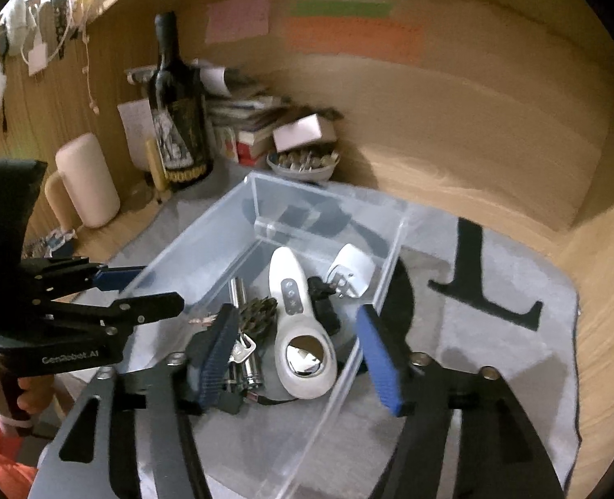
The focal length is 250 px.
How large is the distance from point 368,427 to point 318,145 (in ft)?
1.168

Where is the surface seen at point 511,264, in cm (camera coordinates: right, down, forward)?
(27.0, 2.0, 25.1)

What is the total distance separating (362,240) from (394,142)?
19.5cm

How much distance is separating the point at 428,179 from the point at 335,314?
0.886ft

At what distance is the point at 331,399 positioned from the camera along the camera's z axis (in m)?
0.106

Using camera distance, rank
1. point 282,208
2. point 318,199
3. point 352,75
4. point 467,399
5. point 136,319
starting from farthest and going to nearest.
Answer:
point 352,75 > point 282,208 > point 318,199 > point 136,319 > point 467,399

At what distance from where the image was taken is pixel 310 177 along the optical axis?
336 millimetres

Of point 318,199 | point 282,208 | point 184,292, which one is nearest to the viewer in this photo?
point 184,292

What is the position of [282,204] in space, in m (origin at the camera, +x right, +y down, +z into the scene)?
(-0.025, -0.046, 0.256)

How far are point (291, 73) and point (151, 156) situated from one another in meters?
0.265

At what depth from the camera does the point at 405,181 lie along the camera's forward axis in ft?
1.203

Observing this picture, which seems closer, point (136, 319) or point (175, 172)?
point (136, 319)

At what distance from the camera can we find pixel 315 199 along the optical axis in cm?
23.3

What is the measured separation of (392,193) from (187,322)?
0.348 m

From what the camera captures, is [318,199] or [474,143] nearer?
[318,199]

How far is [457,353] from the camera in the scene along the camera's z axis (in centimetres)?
18.9

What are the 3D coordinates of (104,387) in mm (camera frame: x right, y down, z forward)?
(-64, 45, 52)

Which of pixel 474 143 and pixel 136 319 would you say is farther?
pixel 474 143

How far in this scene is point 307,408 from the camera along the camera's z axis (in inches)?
6.34

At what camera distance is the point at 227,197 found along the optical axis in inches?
8.70

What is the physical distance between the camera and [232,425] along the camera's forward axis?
5.80 inches

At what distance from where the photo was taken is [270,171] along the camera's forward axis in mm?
345
